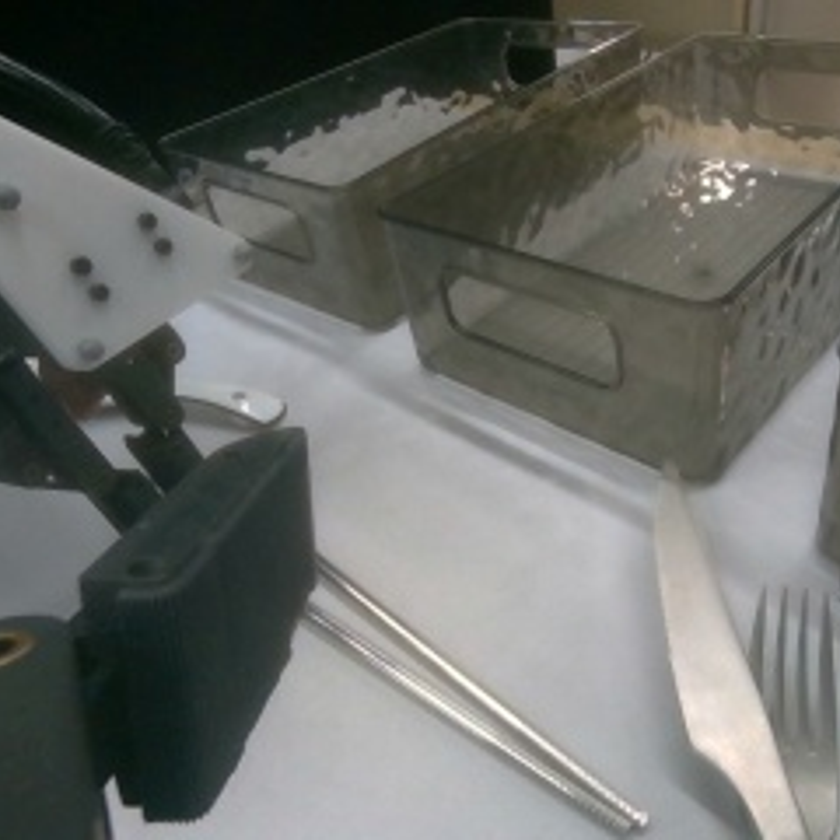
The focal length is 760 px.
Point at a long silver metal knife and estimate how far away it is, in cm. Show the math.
Position in the image: (729, 729)
Opposite edges: (672, 674), (739, 651)
Span in the image = sqrt((739 - 672)^2 + (674 - 651)^2) = 71 px
Real span ≈ 1.9 cm
Distance from the camera = focal length * real span / span in the image = 760 * 1.9 / 71 = 20.3 cm
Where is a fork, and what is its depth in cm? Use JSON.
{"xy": [792, 656], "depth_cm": 21.7}
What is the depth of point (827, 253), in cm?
27.4
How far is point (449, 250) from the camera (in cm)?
28.2
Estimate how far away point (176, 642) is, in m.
0.06
